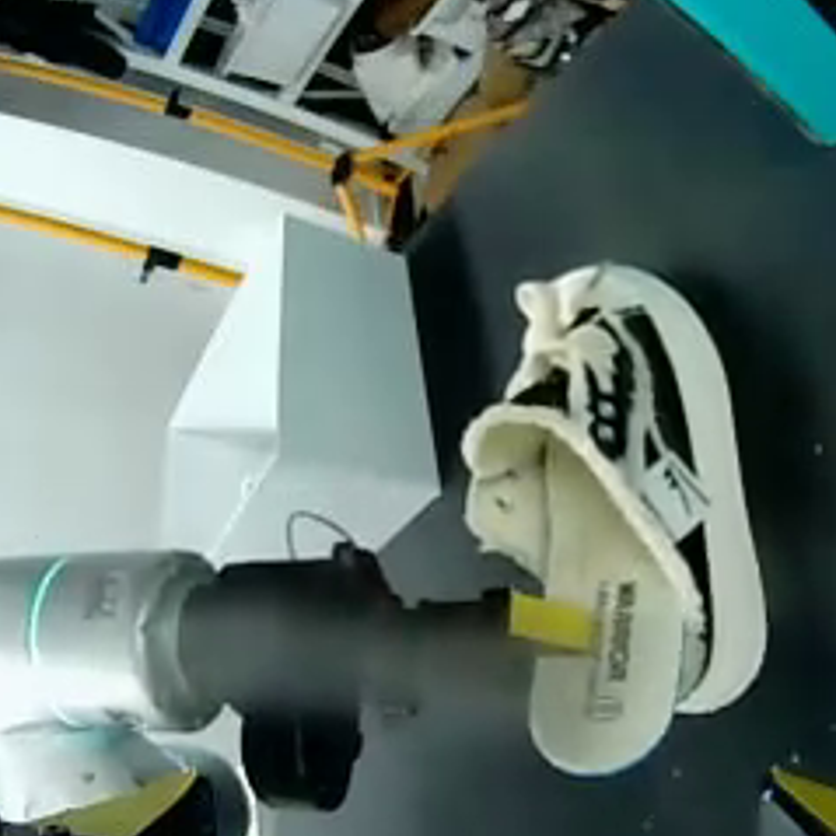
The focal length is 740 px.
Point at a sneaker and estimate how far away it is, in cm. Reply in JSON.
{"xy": [606, 470], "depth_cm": 31.2}
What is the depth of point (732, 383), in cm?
37.3
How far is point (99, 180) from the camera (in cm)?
179.0
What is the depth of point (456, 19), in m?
1.912
